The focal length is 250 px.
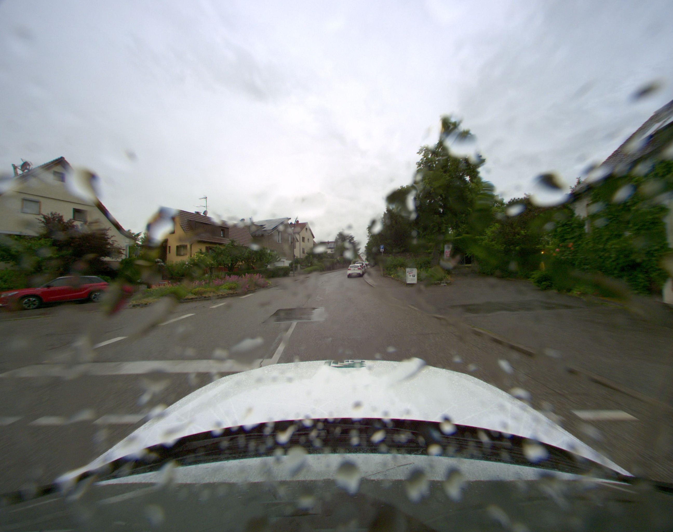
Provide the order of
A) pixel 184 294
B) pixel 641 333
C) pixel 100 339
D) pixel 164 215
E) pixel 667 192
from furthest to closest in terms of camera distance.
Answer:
pixel 164 215, pixel 184 294, pixel 667 192, pixel 100 339, pixel 641 333

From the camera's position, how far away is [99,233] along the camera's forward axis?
1625 centimetres

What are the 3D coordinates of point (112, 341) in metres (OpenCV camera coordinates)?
(-5.24, 1.73, 5.76)

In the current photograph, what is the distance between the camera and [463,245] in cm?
2355

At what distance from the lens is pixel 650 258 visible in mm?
7149

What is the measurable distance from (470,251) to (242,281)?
1773 cm

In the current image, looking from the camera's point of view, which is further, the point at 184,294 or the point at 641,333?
the point at 184,294

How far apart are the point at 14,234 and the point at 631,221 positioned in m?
30.4

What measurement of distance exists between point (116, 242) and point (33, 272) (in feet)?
16.2

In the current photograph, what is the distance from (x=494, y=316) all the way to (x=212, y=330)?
23.7 ft

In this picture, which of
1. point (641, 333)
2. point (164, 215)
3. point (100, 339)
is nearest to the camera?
point (641, 333)

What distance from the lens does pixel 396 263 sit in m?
23.2

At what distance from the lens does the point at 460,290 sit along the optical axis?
472 inches

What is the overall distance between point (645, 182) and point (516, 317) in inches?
222

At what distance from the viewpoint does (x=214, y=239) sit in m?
28.5

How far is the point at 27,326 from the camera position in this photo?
8114mm

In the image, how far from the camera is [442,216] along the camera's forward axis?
21.0 m

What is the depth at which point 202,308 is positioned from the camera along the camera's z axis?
10208 mm

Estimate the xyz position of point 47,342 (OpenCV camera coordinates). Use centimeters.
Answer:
(-694, 181, 596)

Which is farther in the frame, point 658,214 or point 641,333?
point 658,214

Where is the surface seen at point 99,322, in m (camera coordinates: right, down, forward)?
(-7.81, 1.85, 8.14)

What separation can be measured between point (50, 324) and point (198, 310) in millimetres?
4284

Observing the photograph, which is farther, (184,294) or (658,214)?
(184,294)
